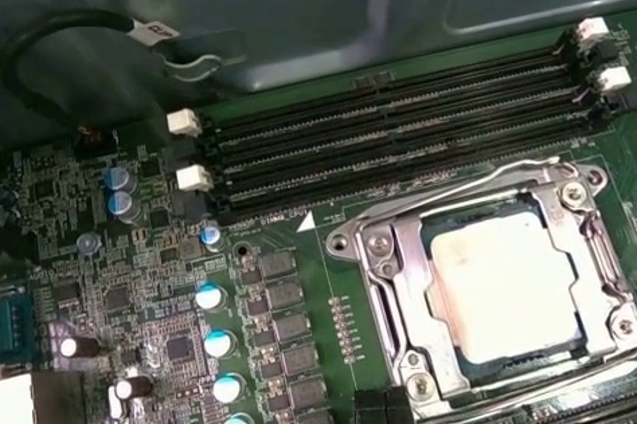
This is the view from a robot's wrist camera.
Does the silver cpu cover at 503,302 measure wider than 1.6 inches? Return a boolean.
=> True
If we moved the silver cpu cover at 503,302 instead of the camera, which way sideways would it need to go to be horizontally centred in the photo?
=> Left
